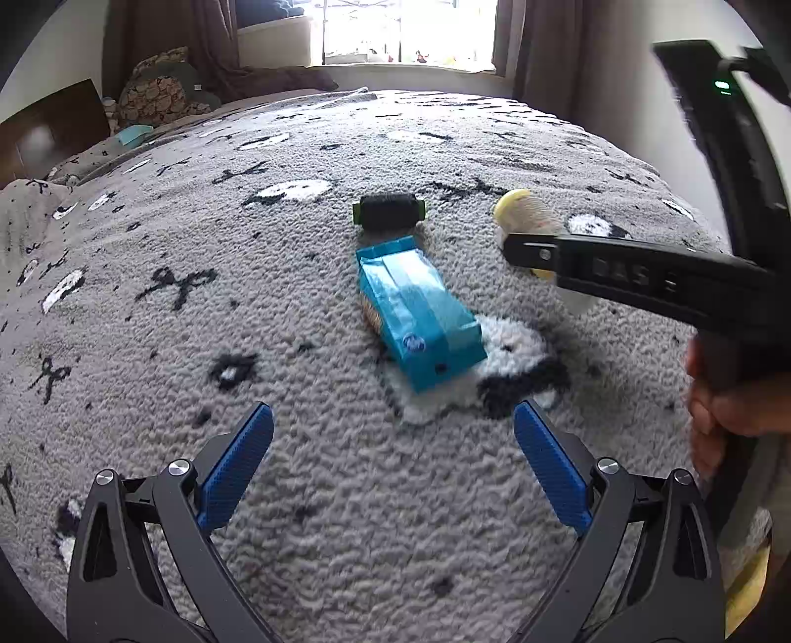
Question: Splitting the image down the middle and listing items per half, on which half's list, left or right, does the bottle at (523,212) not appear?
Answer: Left.

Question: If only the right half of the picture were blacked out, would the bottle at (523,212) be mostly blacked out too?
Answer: Yes.

